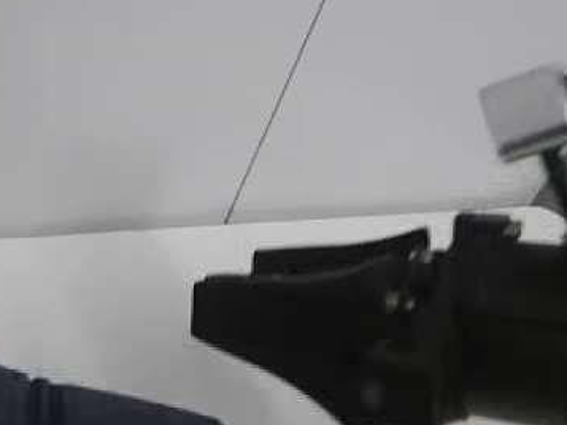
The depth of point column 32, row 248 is 50.6 centimeters.
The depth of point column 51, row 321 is 47.8 centimeters.
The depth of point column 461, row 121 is 64.6 centimeters.
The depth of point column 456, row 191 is 71.8 centimeters.
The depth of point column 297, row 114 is 54.2 centimeters.
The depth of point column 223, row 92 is 49.4 centimeters.
